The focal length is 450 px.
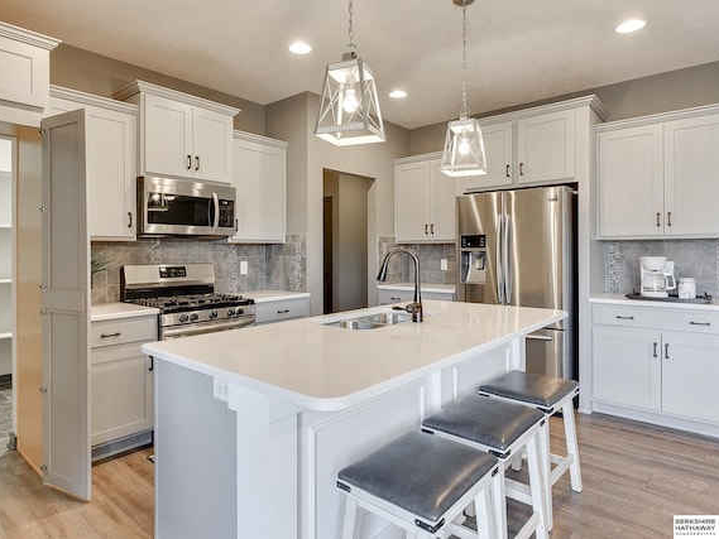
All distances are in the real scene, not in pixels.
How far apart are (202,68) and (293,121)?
0.93m

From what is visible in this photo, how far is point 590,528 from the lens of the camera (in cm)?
208

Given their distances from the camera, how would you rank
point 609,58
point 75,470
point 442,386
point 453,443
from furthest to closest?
point 609,58
point 75,470
point 442,386
point 453,443

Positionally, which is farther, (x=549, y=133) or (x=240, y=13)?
(x=549, y=133)

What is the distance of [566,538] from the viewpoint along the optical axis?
6.59ft

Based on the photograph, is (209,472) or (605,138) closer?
(209,472)

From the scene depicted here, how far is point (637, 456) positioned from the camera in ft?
9.29

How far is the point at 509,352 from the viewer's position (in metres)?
2.60

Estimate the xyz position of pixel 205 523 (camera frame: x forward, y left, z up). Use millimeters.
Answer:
(1656, 571, -942)

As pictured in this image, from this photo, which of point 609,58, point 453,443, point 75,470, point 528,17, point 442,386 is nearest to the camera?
point 453,443

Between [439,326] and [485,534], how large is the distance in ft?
3.00

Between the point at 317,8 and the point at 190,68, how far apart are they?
1426mm

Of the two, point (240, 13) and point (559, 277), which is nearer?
point (240, 13)

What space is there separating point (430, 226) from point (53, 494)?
12.5 feet

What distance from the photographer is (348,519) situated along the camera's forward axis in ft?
4.75

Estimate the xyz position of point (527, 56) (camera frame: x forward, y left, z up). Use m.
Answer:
(3.37, -1.27, 1.61)

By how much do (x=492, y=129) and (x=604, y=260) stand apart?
1.56 m

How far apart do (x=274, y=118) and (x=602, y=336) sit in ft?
11.6

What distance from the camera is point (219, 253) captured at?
409cm

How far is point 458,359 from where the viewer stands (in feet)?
5.22

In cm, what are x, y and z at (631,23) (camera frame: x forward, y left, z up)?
(286, -174, 158)

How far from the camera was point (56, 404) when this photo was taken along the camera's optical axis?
2.51m

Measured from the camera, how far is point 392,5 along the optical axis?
2.66m
